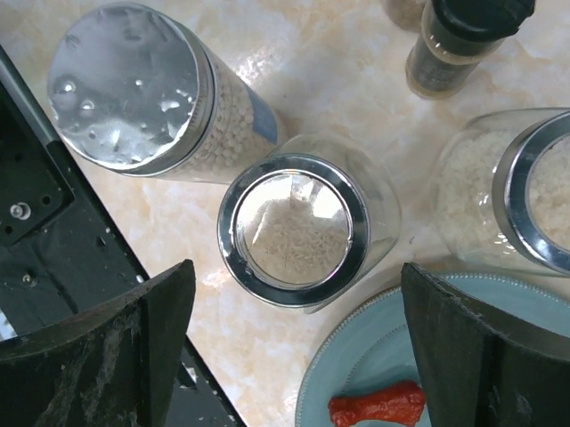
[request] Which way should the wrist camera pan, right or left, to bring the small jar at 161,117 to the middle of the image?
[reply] left
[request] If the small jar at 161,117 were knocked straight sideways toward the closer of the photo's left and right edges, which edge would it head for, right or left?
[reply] left
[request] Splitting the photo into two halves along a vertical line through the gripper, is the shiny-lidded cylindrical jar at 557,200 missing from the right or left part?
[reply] left
